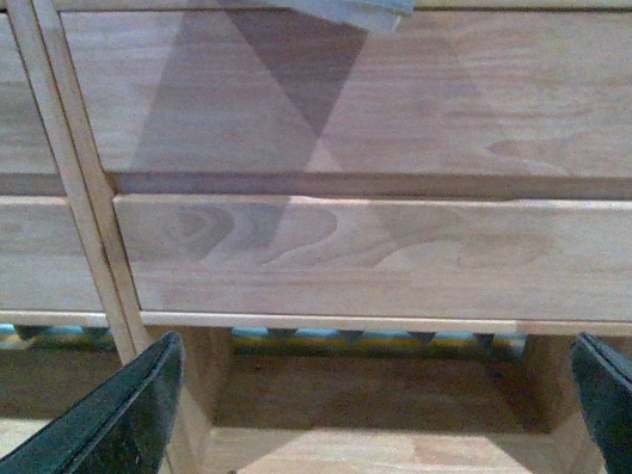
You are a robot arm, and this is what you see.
Operator: When you look at this photo, can you tell me which of the two, the surface at column 196, row 424 or the surface at column 184, row 116, is positioned farther away from the camera that took it?
[A] the surface at column 196, row 424
[B] the surface at column 184, row 116
Robot: A
Operator: Let me know the depth of the surface at column 361, row 72.
[A] 55.8 inches
[B] 14.6 inches
[C] 22.8 inches
[D] 35.7 inches
Robot: B
Operator: Could you estimate how far the surface at column 630, row 237 is from the camera?
[A] 8.6 inches
[B] 16.9 inches
[C] 33.4 inches
[D] 65.9 inches
Robot: B
Operator: Is the surface at column 105, row 59 located more distant from the camera compared to the surface at column 428, row 259?
[A] No
[B] Yes
Robot: A
Operator: Estimate depth: the surface at column 200, row 117.
[A] 59.6 inches
[B] 30.6 inches
[C] 15.7 inches
Robot: C
Operator: What's the straight distance from the surface at column 630, row 237 over to the surface at column 428, row 259?
[A] 4.1 inches
[B] 2.3 inches
[C] 7.4 inches
Robot: C
Operator: How much distance lies between the surface at column 196, row 424 and the surface at column 361, row 72, point to point?
[A] 23.8 inches
[B] 11.3 inches
[C] 49.8 inches
[D] 5.4 inches
Robot: A
